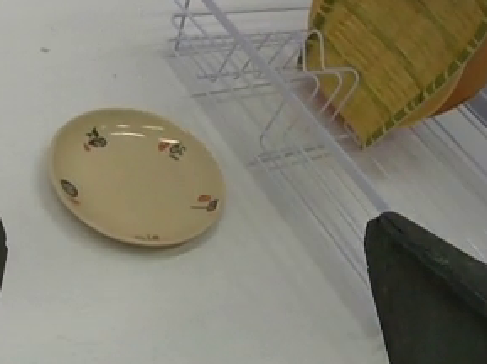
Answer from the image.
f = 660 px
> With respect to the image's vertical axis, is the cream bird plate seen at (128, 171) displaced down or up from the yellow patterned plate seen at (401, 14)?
Down
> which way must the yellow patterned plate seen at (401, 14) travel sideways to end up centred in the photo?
Left
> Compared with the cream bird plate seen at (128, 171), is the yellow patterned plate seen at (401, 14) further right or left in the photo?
Right
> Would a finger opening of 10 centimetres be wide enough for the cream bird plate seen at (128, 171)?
No
